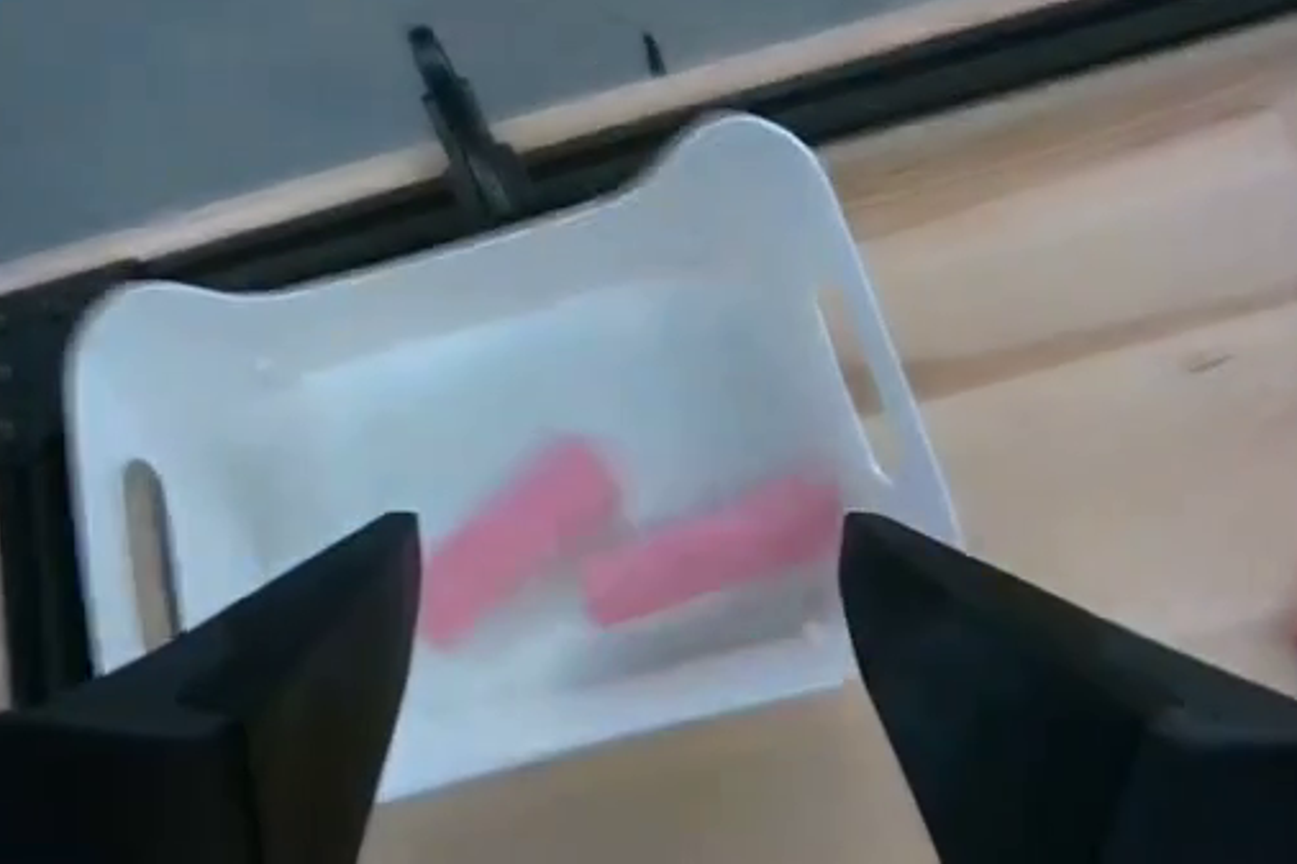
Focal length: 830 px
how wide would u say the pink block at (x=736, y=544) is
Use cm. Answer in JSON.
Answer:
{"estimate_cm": 2.4}
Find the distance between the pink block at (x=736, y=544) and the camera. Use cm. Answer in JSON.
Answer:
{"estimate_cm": 26.1}
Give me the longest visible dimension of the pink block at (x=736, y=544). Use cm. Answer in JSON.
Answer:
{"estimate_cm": 8.4}
